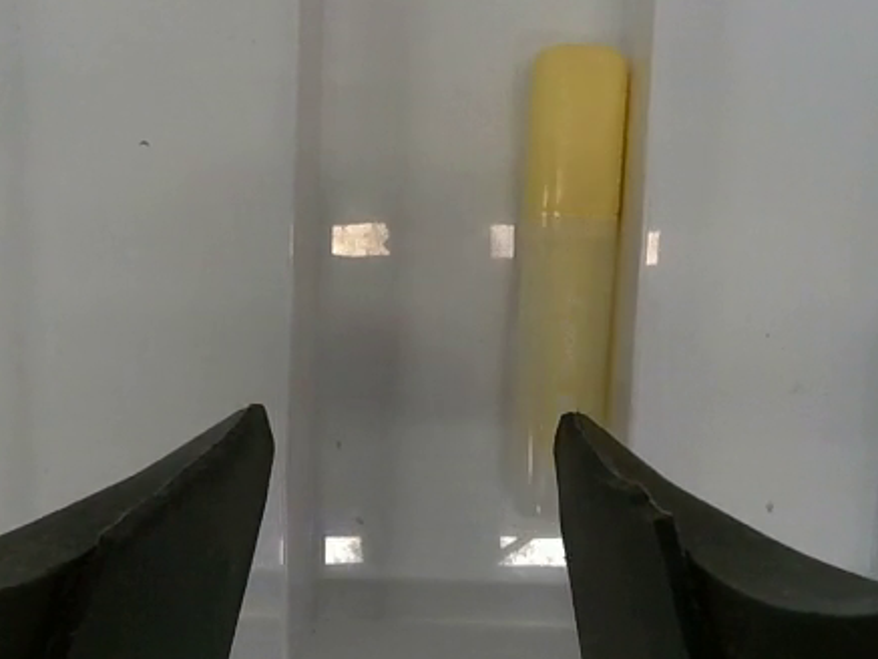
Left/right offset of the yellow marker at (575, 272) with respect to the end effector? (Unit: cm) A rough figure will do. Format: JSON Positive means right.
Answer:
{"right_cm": 4}
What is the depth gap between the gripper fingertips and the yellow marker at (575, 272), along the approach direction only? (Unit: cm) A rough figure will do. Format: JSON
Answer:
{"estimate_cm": 6}
